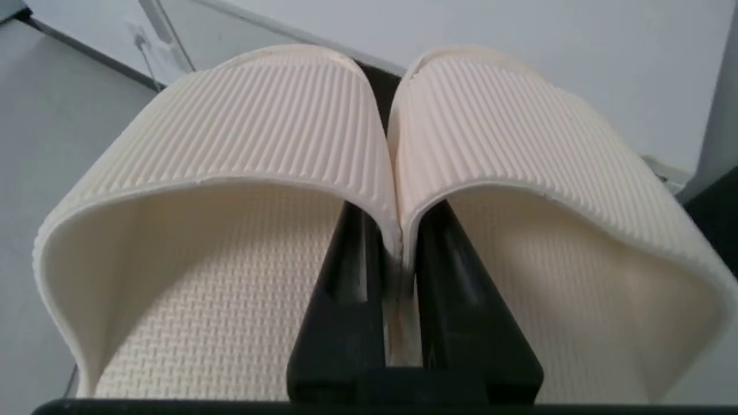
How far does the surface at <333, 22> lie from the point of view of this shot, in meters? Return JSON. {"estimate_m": 0.420}
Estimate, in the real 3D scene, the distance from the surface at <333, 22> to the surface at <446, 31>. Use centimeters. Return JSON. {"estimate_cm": 12.5}
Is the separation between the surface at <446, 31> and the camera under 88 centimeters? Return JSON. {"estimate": true}
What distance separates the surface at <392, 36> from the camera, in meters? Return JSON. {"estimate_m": 0.401}
